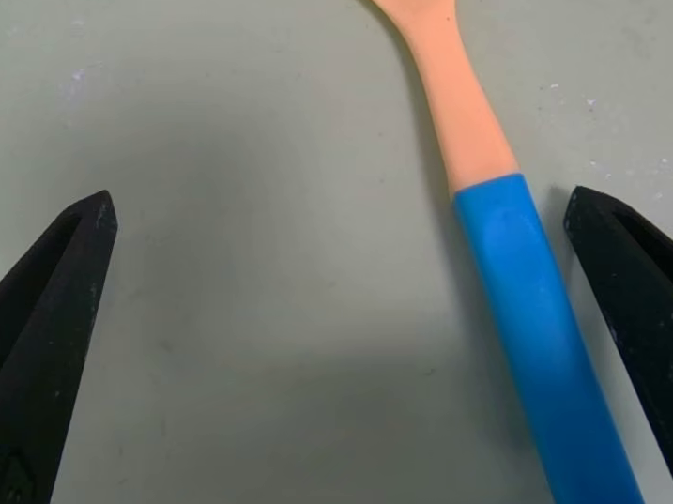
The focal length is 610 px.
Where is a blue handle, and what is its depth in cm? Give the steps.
Position in the image: (593, 487)
Edges: (515, 384), (588, 357)
Size in pixels = sqrt((588 - 515)^2 + (384 - 357)^2) = 78 px
Physical size ≈ 1.4 cm
Depth = focal length * physical size / size in pixels = 610 * 1.4 / 78 = 10.9 cm
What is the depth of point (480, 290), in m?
0.129
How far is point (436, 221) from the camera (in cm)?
13.3
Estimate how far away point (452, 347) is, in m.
0.129
